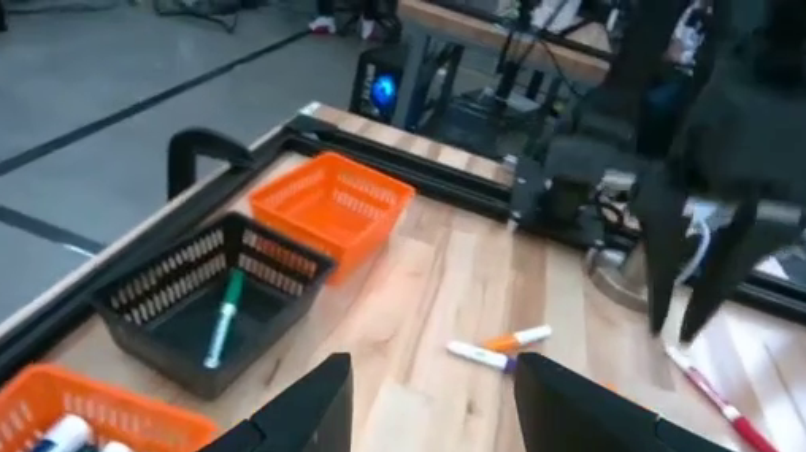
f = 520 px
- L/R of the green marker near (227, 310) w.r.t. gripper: left
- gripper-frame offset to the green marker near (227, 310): left: 14.5 cm, down: 10.3 cm, forward: 29.1 cm
